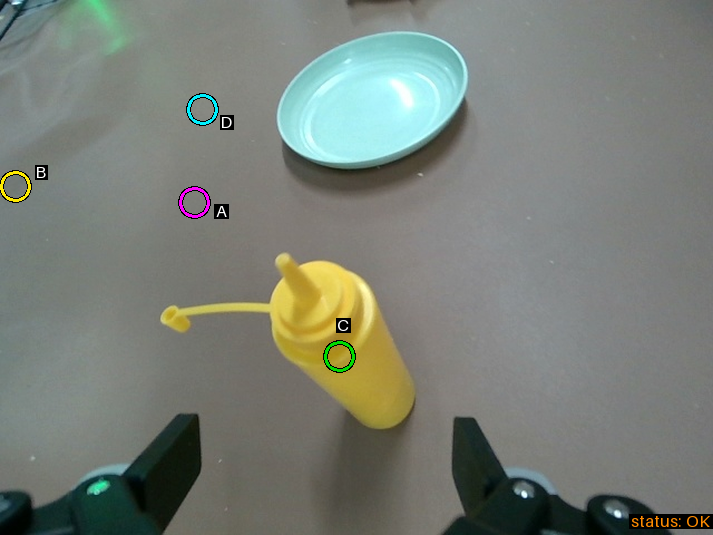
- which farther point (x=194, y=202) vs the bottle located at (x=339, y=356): Point (x=194, y=202).
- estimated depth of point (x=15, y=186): 56.7 cm.
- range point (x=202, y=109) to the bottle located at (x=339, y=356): 48.0 cm.
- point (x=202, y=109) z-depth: 54.7 cm.
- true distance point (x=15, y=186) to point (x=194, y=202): 30.4 cm.
